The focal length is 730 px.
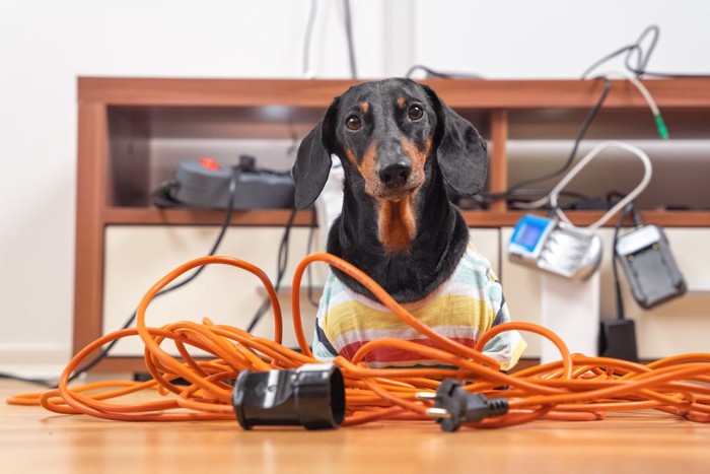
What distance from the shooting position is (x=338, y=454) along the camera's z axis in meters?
0.52

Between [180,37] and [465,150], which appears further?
[180,37]

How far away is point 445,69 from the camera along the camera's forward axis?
2033 millimetres

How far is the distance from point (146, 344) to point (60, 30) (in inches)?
63.1

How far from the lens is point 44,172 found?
2010 mm

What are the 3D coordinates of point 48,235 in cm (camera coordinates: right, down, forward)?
(-85, 0, 201)

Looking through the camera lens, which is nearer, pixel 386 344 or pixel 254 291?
pixel 386 344

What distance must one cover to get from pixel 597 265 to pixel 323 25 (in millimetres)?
1029

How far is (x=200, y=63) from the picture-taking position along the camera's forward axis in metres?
2.03

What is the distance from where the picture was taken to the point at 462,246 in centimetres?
100

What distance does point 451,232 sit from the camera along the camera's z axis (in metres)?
1.01

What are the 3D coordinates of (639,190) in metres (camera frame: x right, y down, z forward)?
(0.59, -0.10, 1.51)

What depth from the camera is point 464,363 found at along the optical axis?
659mm

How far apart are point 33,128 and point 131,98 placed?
597 mm

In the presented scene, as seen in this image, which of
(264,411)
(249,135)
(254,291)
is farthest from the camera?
(249,135)

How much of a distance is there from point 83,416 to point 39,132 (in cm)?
144

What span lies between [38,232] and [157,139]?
16.6 inches

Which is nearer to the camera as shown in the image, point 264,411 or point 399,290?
point 264,411

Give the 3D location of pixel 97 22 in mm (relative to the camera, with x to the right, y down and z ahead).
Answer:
(-716, -596, 2020)

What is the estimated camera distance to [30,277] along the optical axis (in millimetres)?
2010

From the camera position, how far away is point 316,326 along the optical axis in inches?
40.9

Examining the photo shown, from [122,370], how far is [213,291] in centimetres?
26

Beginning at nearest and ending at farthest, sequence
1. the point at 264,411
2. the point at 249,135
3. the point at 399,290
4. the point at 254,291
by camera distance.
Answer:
1. the point at 264,411
2. the point at 399,290
3. the point at 254,291
4. the point at 249,135
